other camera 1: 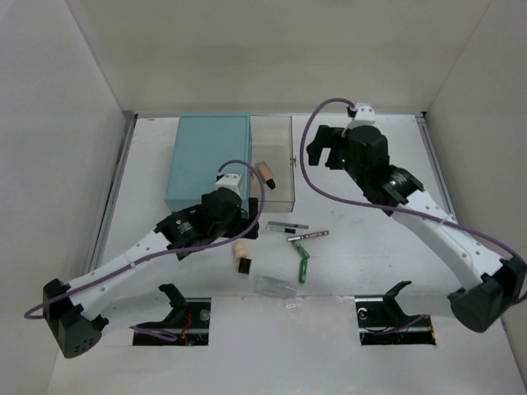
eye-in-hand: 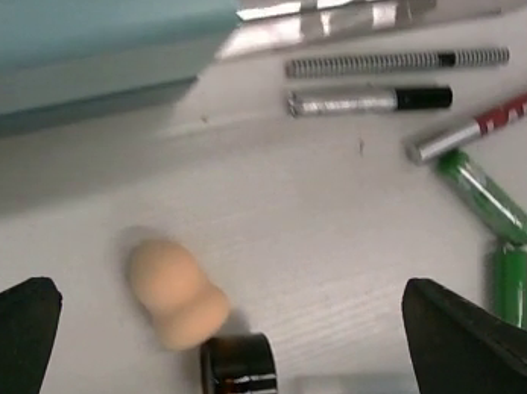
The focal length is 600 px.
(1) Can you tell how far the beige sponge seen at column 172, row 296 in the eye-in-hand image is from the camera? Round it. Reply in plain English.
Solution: The beige sponge seen at column 172, row 296 in the eye-in-hand image appears at a camera distance of 28 centimeters.
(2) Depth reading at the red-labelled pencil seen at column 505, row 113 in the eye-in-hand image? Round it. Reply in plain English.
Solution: The red-labelled pencil seen at column 505, row 113 in the eye-in-hand image has a depth from the camera of 34 centimeters.
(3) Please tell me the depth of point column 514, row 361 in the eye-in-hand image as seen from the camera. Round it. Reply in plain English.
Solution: The distance from the camera to point column 514, row 361 in the eye-in-hand image is 9 centimeters.
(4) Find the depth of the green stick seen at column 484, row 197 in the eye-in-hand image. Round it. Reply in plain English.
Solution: The range from the camera to the green stick seen at column 484, row 197 in the eye-in-hand image is 33 centimeters.
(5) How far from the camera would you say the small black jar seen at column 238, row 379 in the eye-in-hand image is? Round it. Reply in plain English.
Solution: In camera coordinates, the small black jar seen at column 238, row 379 in the eye-in-hand image has a depth of 28 centimeters.
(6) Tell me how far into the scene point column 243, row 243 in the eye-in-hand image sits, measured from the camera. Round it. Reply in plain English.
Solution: The z-distance from the camera to point column 243, row 243 in the eye-in-hand image is 32 centimeters.
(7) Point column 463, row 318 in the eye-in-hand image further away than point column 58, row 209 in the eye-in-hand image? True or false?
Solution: False.
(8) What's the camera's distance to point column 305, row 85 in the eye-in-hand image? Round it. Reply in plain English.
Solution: From where the picture was taken, point column 305, row 85 in the eye-in-hand image is about 32 centimeters away.
